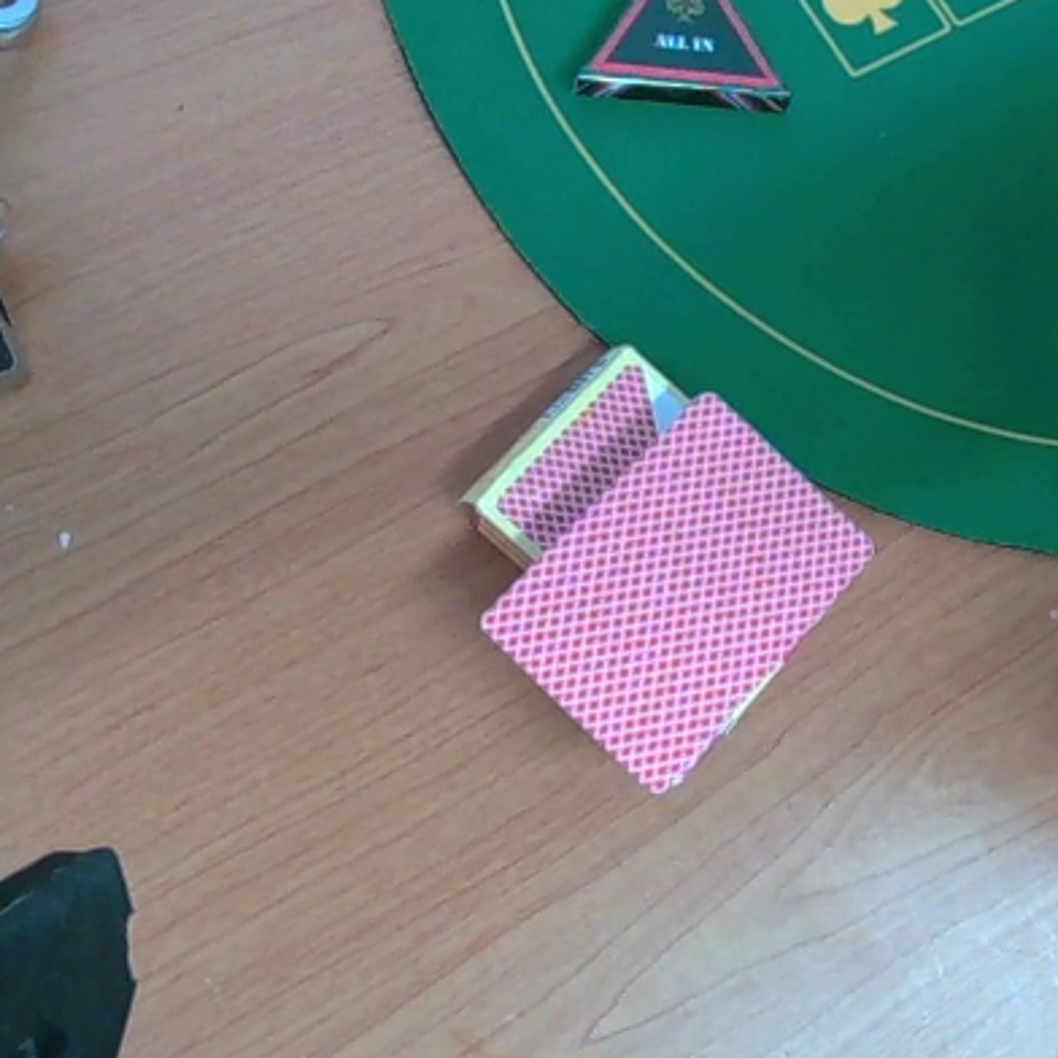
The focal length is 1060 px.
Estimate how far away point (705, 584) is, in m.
0.276
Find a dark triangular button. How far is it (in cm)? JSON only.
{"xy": [681, 44], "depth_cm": 32.9}
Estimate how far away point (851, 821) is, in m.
0.302
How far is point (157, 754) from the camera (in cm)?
27.9
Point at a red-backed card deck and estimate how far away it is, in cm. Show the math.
Location: (662, 611)
Endpoints: (569, 711), (794, 471)
Span in the image = √((794 − 569)² + (711 − 471)²) = 329 px
Real span ≈ 8.8 cm
Depth = focal length × real span ÷ span in the image = 1060 × 8.8 ÷ 329 = 28.4 cm
